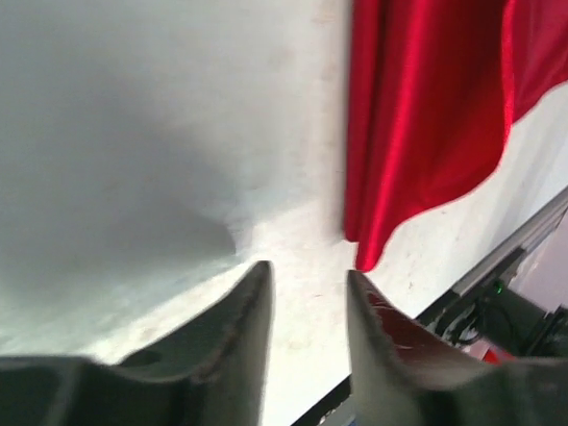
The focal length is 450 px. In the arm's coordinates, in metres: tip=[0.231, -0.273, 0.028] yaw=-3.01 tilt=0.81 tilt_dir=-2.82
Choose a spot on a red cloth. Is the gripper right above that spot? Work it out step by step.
Red cloth: pixel (468, 38)
Going straight down, the gripper lands at: (267, 248)
Gap right in the image ~ 0.096 m
Gap up in the image ~ 0.052 m
Image right, in the arm's axes = (cos(yaw), sin(yaw)) = (cos(-3.01), sin(-3.01)) = (-0.991, -0.131)
Image up, in the arm's axes = (-sin(yaw), cos(yaw)) = (0.131, -0.991)
Move = gap right * image right + gap up * image up = 0.096 * (-0.991, -0.131) + 0.052 * (0.131, -0.991) = (-0.088, -0.064) m
Target = tip + move = (0.231, -0.273) + (-0.088, -0.064) = (0.143, -0.337) m
Distance to move = sqrt((-0.088)**2 + (-0.064)**2) = 0.109 m
Lined up (within 0.02 m)? 0.109 >= 0.02, so no
